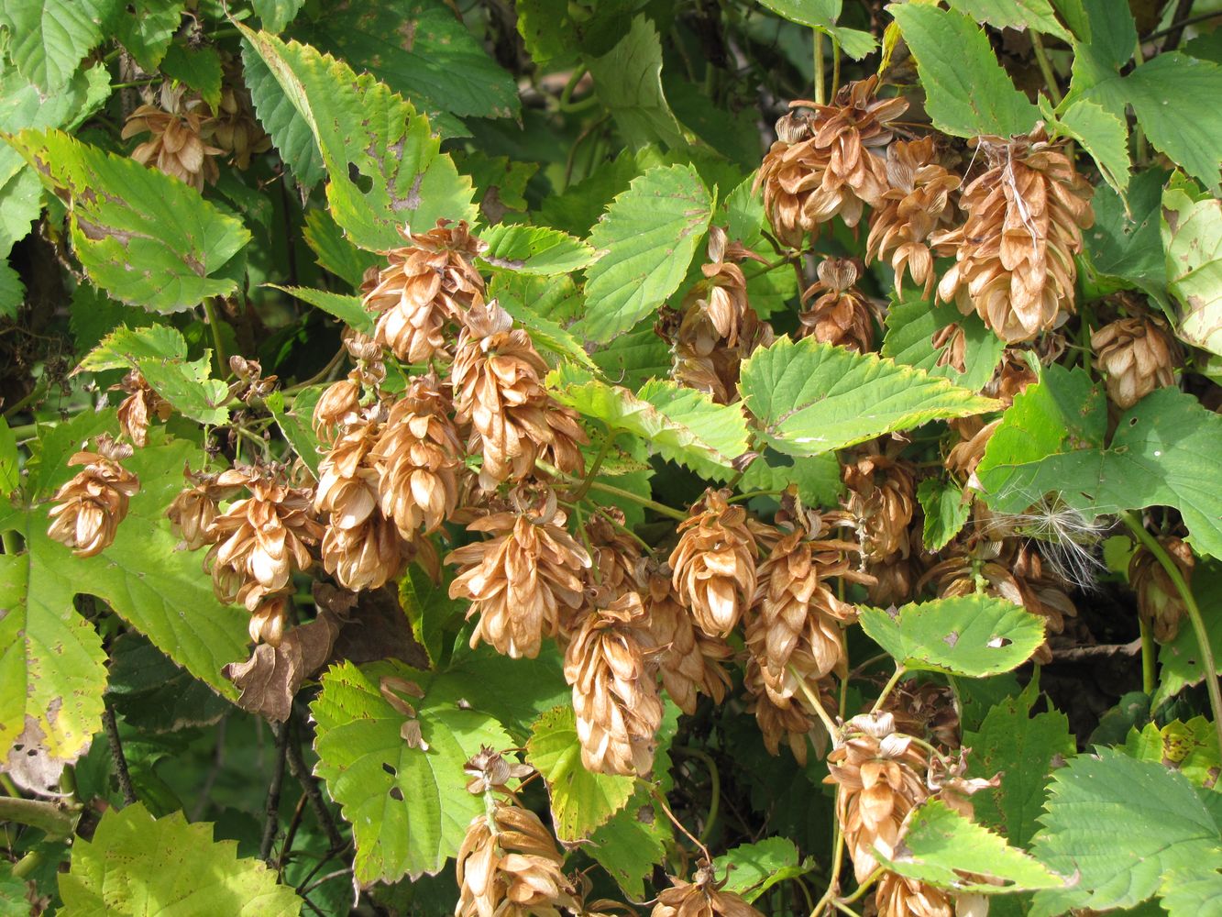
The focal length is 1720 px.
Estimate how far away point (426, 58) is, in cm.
47.3
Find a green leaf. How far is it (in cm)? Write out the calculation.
Position in the image: (841, 396)
Edges: (738, 387), (995, 403)
Span in the image = √((995 - 738)² + (403 - 387)²) = 257 px
Actual span ≈ 5.6 cm
Depth = focal length × actual span / span in the image = 1720 × 5.6 / 257 = 37.5 cm
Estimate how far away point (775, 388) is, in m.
0.378
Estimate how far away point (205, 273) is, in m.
0.434
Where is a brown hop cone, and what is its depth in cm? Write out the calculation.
Position in the image: (1018, 237)
Edges: (1001, 337), (1038, 127)
Span in the image = √((1038 - 1001)² + (337 - 127)²) = 213 px
Actual span ≈ 4.7 cm
Depth = focal length × actual span / span in the image = 1720 × 4.7 / 213 = 38.0 cm
